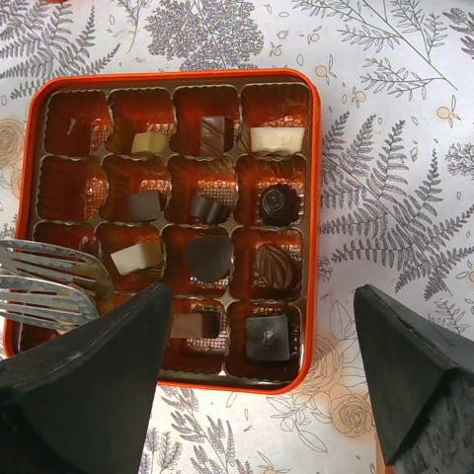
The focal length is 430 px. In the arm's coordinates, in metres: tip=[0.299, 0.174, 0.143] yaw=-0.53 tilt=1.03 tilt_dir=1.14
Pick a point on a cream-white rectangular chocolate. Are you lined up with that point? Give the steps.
Cream-white rectangular chocolate: at (135, 257)
Going straight down, the gripper lands at: (291, 298)
Error right in the image ≈ -0.099 m
Error up in the image ≈ 0.026 m
Image right, in the arm's axes = (cos(yaw), sin(yaw)) = (cos(-0.53), sin(-0.53)) = (0.863, -0.506)
Image up, in the arm's axes = (-sin(yaw), cos(yaw)) = (0.506, 0.863)
Move = error right · image right + error up · image up = -0.099 · (0.863, -0.506) + 0.026 · (0.506, 0.863) = (-0.072, 0.073) m
Goal = tip + move = (0.299, 0.174) + (-0.072, 0.073) = (0.227, 0.247) m
Distance to move = √((-0.072)² + 0.073²) = 0.103 m
Lined up (within 0.02 m)? 0.103 ≥ 0.02, so no
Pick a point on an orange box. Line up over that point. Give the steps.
Orange box: at (92, 111)
Going straight down, the gripper lands at: (291, 298)
Error right in the image ≈ -0.137 m
Error up in the image ≈ 0.129 m
Image right, in the arm's axes = (cos(yaw), sin(yaw)) = (cos(-0.53), sin(-0.53)) = (0.863, -0.506)
Image up, in the arm's axes = (-sin(yaw), cos(yaw)) = (0.506, 0.863)
Move = error right · image right + error up · image up = -0.137 · (0.863, -0.506) + 0.129 · (0.506, 0.863) = (-0.053, 0.181) m
Goal = tip + move = (0.299, 0.174) + (-0.053, 0.181) = (0.246, 0.355) m
Distance to move = √((-0.053)² + 0.181²) = 0.189 m
Already lined up (within 0.02 m)? 0.189 ≥ 0.02, so no
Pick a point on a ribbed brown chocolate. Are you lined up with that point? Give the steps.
Ribbed brown chocolate: at (273, 261)
Going straight down, the gripper lands at: (291, 298)
Error right in the image ≈ -0.014 m
Error up in the image ≈ 0.024 m
Image right, in the arm's axes = (cos(yaw), sin(yaw)) = (cos(-0.53), sin(-0.53)) = (0.863, -0.506)
Image up, in the arm's axes = (-sin(yaw), cos(yaw)) = (0.506, 0.863)
Move = error right · image right + error up · image up = -0.014 · (0.863, -0.506) + 0.024 · (0.506, 0.863) = (0.000, 0.028) m
Goal = tip + move = (0.299, 0.174) + (0.000, 0.028) = (0.299, 0.202) m
Distance to move = √(0.000² + 0.028²) = 0.028 m
Lined up (within 0.02 m)? 0.028 ≥ 0.02, so no
